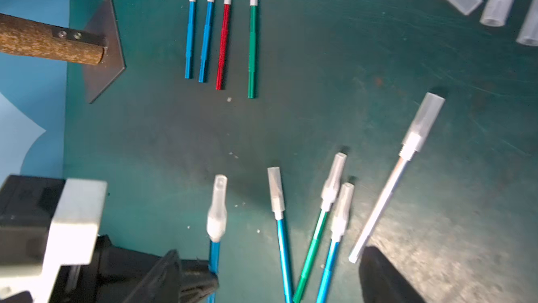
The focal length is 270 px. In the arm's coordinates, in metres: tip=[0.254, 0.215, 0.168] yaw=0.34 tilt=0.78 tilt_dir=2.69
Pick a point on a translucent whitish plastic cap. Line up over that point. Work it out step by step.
Translucent whitish plastic cap: pixel (428, 112)
Going straight down, the gripper lands at: (377, 191)
Error right in the picture ≈ 0.038 m
Error up in the picture ≈ 0.059 m
Picture right, in the arm's axes = (cos(yaw), sin(yaw)) = (cos(0.34), sin(0.34)) = (0.943, 0.333)
Picture up, in the arm's axes = (-sin(yaw), cos(yaw)) = (-0.333, 0.943)
Move = error right · picture right + error up · picture up = 0.038 · (0.943, 0.333) + 0.059 · (-0.333, 0.943) = (0.016, 0.068) m
New position = tip + move = (0.254, 0.215) + (0.016, 0.068) = (0.270, 0.283) m
Distance to move = √(0.016² + 0.068²) = 0.070 m
Lined up already (within 0.02 m)? 0.070 ≥ 0.02, so no
